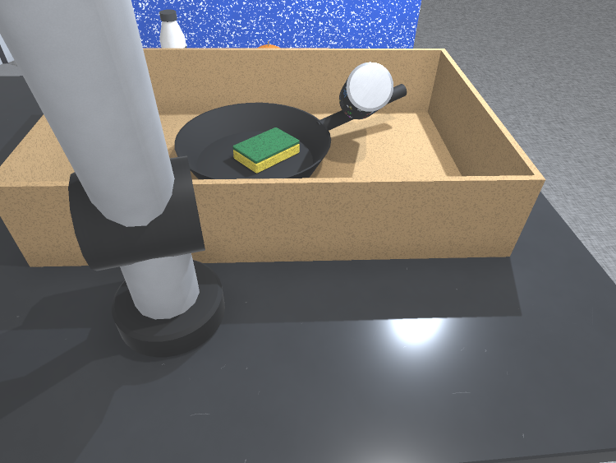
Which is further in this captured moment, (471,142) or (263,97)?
(263,97)

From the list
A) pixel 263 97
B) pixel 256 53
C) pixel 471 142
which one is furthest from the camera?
pixel 263 97

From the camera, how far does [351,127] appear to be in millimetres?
803

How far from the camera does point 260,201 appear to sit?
486 millimetres

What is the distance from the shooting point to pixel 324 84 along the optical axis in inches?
31.78

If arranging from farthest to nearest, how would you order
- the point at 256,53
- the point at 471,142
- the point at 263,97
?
1. the point at 263,97
2. the point at 256,53
3. the point at 471,142

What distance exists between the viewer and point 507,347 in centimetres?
46.4

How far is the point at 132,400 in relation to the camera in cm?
41.2

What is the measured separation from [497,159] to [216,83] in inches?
19.60

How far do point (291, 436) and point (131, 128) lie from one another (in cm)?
28.9

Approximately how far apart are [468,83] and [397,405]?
494mm

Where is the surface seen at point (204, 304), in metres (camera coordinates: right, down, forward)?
(-0.108, 0.076, 0.454)

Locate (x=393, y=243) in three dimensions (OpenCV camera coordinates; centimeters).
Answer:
(10.4, 1.4, 54.0)

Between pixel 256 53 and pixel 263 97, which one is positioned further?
pixel 263 97

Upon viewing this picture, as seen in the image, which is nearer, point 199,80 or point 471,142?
point 471,142

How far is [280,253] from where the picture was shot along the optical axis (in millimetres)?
542

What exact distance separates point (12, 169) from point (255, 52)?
0.434 m

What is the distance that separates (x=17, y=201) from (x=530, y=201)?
1.860 ft

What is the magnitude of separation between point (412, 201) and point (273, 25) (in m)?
0.866

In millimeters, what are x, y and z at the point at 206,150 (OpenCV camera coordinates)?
(-168, -133, 727)

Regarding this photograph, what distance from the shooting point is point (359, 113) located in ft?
2.167

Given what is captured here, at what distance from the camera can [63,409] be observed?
404 mm

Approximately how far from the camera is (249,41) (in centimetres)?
118.7
